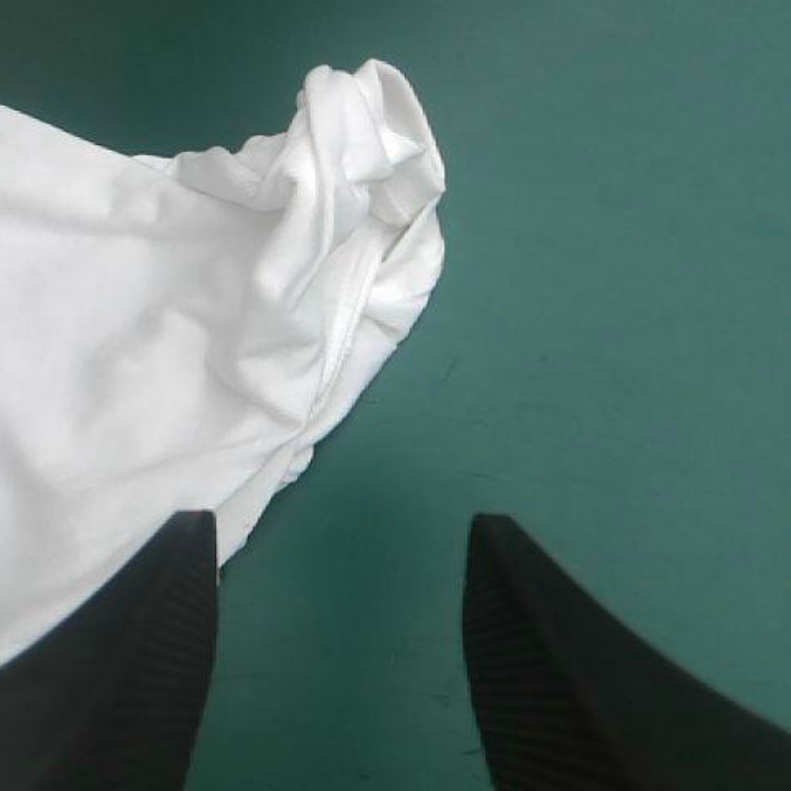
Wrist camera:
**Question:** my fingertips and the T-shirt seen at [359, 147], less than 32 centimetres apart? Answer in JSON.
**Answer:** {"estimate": true}

